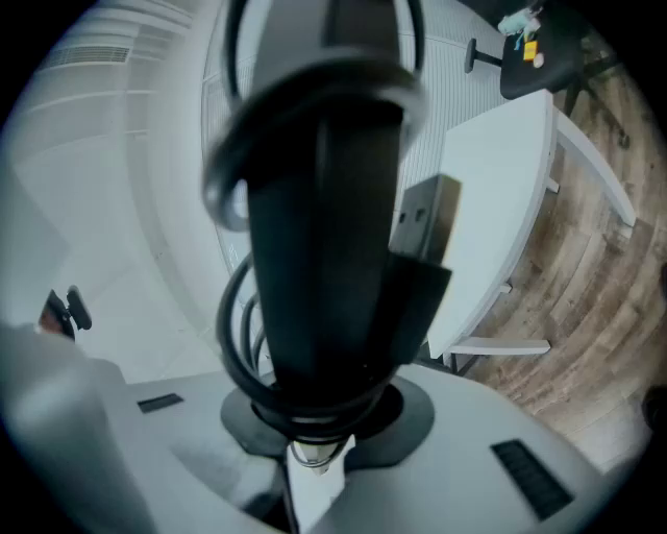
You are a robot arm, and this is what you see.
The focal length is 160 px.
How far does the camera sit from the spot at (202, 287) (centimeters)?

170.3

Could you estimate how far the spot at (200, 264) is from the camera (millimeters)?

1487

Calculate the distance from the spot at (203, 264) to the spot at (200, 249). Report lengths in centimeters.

18.5

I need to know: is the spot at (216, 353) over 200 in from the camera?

no

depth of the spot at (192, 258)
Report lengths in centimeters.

148.2

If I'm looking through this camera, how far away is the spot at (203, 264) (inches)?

57.9

